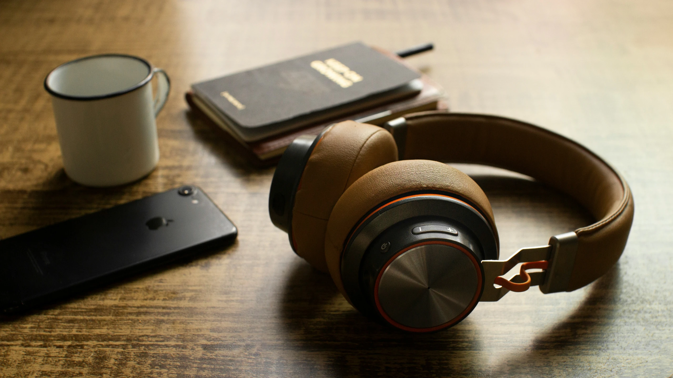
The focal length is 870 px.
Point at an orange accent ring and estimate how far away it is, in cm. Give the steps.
Position in the image: (448, 322)
Endpoints: (377, 306), (480, 274)
Size in pixels = √((480 − 377)² + (306 − 274)²) = 108 px
True size ≈ 5.2 cm
Depth = focal length × true size / size in pixels = 870 × 5.2 / 108 = 41.9 cm
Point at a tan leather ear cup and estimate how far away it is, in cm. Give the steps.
Position in the image: (391, 188)
Endpoints: (327, 227), (464, 173)
Size in pixels = √((464 − 327)² + (227 − 173)²) = 147 px
True size ≈ 7.1 cm
Depth = focal length × true size / size in pixels = 870 × 7.1 / 147 = 42.0 cm
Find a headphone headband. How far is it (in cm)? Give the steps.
Position in the image: (540, 166)
Endpoints: (413, 114), (625, 243)
Size in pixels = √((625 − 413)² + (243 − 114)²) = 248 px
True size ≈ 15.0 cm
Depth = focal length × true size / size in pixels = 870 × 15.0 / 248 = 52.6 cm
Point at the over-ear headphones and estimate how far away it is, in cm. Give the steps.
Position in the image: (438, 214)
Endpoints: (268, 208), (632, 219)
Size in pixels = √((632 − 268)² + (219 − 208)²) = 364 px
True size ≈ 17.8 cm
Depth = focal length × true size / size in pixels = 870 × 17.8 / 364 = 42.5 cm
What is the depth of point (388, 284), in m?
0.403
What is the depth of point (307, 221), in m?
0.438
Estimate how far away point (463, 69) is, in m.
0.713
